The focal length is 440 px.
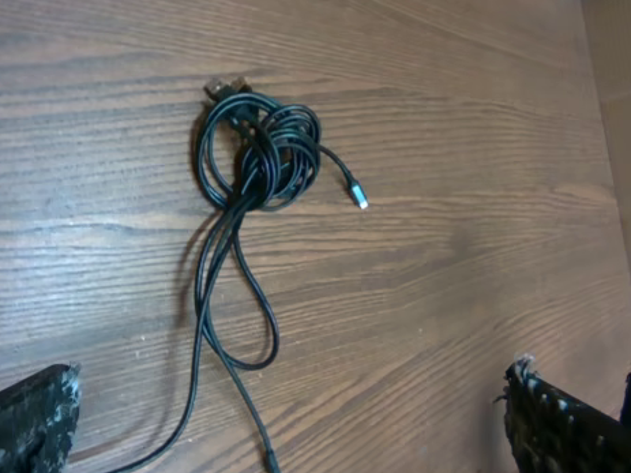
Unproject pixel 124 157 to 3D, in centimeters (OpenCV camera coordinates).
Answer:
(-13.2, -5.5, 29.9)

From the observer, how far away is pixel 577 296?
0.704 m

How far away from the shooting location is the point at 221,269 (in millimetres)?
335

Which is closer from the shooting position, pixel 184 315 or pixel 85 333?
pixel 85 333

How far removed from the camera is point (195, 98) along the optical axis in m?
0.338

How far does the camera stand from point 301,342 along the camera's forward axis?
1.225ft

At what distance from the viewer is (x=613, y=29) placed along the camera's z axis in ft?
2.745

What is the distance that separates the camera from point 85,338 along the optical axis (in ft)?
0.890

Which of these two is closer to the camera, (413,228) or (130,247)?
(130,247)

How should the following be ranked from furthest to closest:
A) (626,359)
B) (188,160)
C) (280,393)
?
(626,359)
(280,393)
(188,160)

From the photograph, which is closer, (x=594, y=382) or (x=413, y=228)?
(x=413, y=228)

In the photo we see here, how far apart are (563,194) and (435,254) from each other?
1.153 ft

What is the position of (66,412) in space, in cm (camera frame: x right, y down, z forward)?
(-5.2, 3.6, 8.9)

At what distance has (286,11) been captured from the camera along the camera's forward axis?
1.330 ft

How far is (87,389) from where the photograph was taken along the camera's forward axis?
26.9 cm

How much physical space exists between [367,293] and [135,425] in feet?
0.755

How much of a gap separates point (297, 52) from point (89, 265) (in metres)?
0.263

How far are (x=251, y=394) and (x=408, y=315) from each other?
0.629 feet

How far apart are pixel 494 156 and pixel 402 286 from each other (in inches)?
10.26

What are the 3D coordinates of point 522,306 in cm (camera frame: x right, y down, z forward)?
(27.6, 9.3, 60.0)

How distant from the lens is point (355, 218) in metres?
0.428

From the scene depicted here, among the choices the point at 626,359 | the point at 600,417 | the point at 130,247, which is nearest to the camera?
the point at 600,417

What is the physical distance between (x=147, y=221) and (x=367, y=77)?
280 mm
